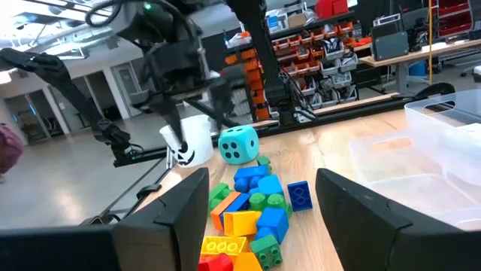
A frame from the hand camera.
- If the robot must leave behind whichever item appears nearer the bottom of the photo, which of the green block at 264,247 or the orange block at 226,202 does it take?
a) the green block
b) the orange block
- b
- In image coordinates where y increases downward, which object has the smaller y value: the green block at 264,247 or the orange block at 226,202?
a) the orange block
b) the green block
- a
